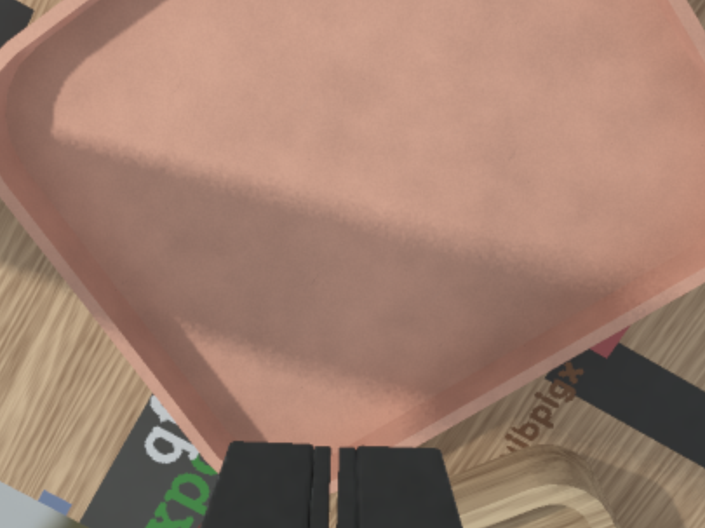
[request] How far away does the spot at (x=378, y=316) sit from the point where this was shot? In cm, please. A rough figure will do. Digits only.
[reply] 36
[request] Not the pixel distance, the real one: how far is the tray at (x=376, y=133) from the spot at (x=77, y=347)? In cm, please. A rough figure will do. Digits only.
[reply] 14
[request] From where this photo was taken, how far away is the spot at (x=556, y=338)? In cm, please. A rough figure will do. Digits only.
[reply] 35
